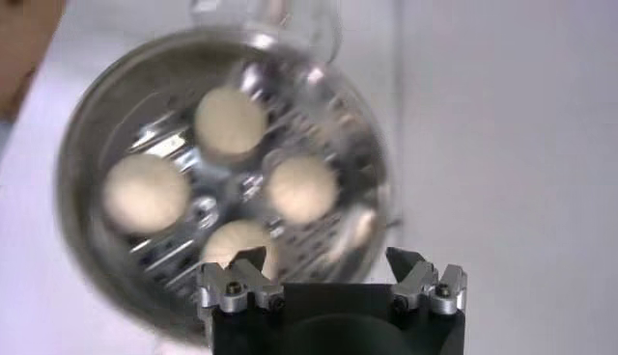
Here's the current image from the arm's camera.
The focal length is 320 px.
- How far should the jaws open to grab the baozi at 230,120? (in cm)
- approx. 7.6 centimetres
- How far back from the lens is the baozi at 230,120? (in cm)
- approx. 33.7 centimetres
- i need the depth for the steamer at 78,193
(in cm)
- approx. 26.6 centimetres
